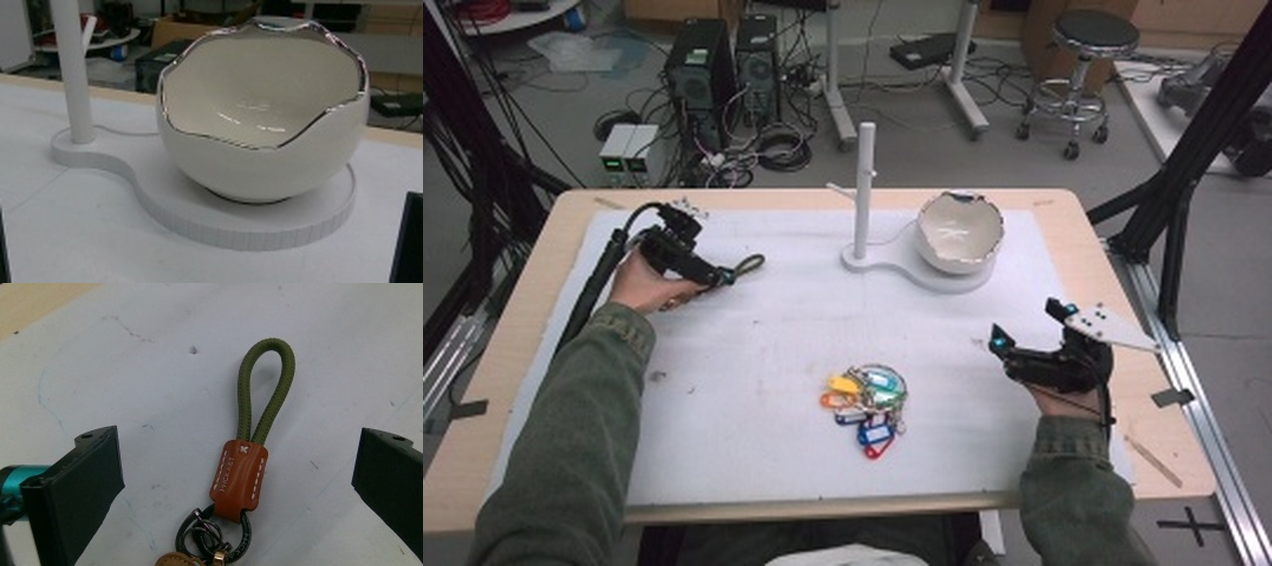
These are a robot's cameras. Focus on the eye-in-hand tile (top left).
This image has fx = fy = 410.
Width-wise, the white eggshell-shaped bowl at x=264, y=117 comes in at thirteen centimetres.
